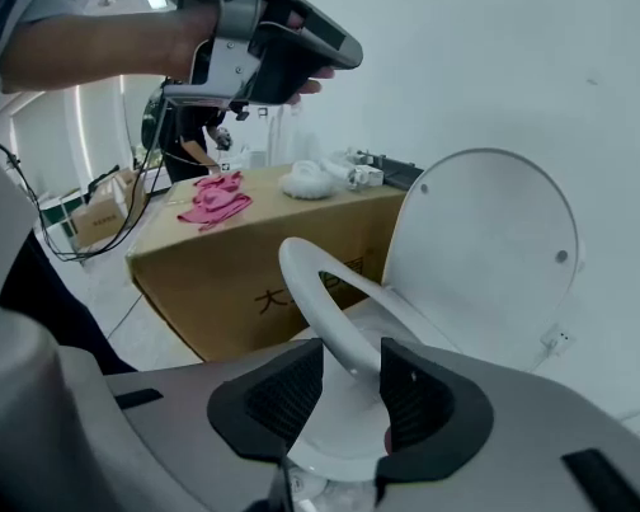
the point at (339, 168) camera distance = 653 mm
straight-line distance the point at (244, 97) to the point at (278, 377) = 232 mm
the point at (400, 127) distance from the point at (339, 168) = 268 mm
